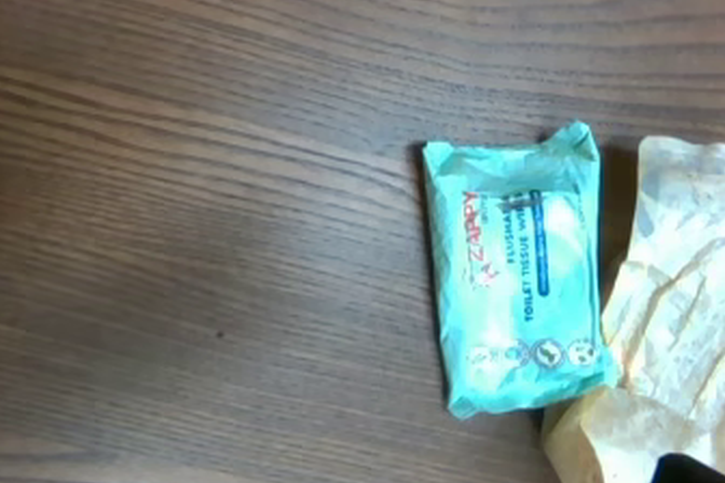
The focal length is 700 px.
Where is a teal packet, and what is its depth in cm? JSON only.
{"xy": [510, 195], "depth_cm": 30.6}
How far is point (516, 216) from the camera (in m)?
0.304
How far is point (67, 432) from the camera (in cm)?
32.0
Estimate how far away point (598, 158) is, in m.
0.333
